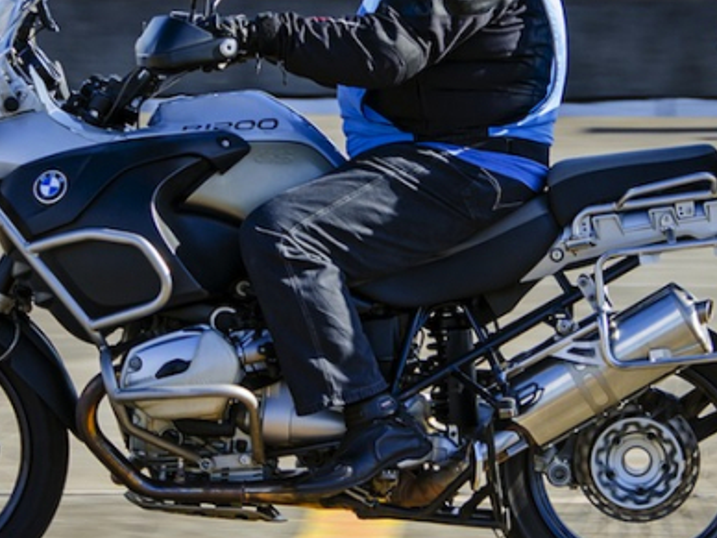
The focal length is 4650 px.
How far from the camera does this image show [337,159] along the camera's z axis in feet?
36.3

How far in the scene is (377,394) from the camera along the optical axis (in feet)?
35.2

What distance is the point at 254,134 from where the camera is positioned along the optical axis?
35.6 feet

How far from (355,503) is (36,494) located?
85 centimetres

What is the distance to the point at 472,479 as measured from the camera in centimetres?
1110

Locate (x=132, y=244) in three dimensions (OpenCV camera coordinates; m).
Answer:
(-0.53, -0.06, 10.78)

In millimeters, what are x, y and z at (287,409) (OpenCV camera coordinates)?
(-165, 327, 10815)

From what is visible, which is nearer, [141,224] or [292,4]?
[141,224]

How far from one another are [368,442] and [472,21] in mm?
999

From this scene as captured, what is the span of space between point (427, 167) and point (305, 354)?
584 millimetres

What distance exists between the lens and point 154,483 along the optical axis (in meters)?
11.0

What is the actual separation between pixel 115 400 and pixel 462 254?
0.88m

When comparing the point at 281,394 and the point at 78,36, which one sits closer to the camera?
the point at 281,394

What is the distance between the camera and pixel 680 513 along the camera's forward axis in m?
11.2

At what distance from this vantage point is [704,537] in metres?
11.2

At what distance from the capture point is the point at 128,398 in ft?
35.5

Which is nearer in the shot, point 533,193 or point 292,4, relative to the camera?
point 533,193

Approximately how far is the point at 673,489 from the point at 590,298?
1.66 feet

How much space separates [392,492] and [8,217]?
1.12 meters

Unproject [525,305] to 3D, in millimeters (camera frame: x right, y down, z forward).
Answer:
(630, 139, 17551)

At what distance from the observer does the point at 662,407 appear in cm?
1110
